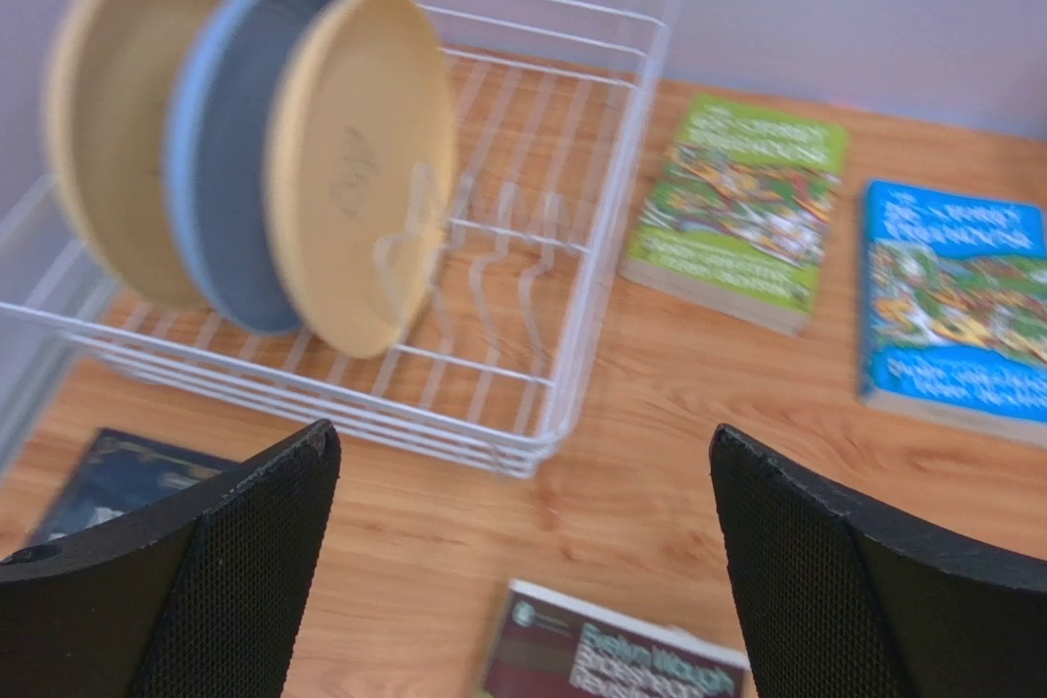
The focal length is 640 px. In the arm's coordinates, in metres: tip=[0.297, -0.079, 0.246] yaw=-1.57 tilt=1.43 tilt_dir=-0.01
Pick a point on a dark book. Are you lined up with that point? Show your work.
Dark book: at (131, 472)
Spot straight below the gripper: (503, 610)
Offset right in the picture ≈ -0.216 m
Offset up in the picture ≈ 0.072 m
Picture right, in the arm's axes = (cos(yaw), sin(yaw)) = (cos(-1.57), sin(-1.57)) = (0.001, -1.000)
Picture up, in the arm's axes = (-sin(yaw), cos(yaw)) = (1.000, 0.001)
Move = offset right × picture right + offset up × picture up = -0.216 × (0.001, -1.000) + 0.072 × (1.000, 0.001) = (0.072, 0.216) m
Target = tip + move = (0.297, -0.079) + (0.072, 0.216) = (0.369, 0.137) m
Distance to move = √(0.072² + 0.216²) = 0.228 m
Lined up (within 0.02 m)? 0.228 ≥ 0.02, so no
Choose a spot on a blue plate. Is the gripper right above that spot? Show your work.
Blue plate: at (231, 70)
Spot straight below the gripper: (503, 610)
Offset right in the picture ≈ -0.130 m
Offset up in the picture ≈ 0.193 m
Picture right, in the arm's axes = (cos(yaw), sin(yaw)) = (cos(-1.57), sin(-1.57)) = (0.001, -1.000)
Picture up, in the arm's axes = (-sin(yaw), cos(yaw)) = (1.000, 0.001)
Move = offset right × picture right + offset up × picture up = -0.130 × (0.001, -1.000) + 0.193 × (1.000, 0.001) = (0.193, 0.130) m
Target = tip + move = (0.297, -0.079) + (0.193, 0.130) = (0.490, 0.051) m
Distance to move = √(0.193² + 0.130²) = 0.233 m
Lined up (within 0.02 m)? 0.233 ≥ 0.02, so no
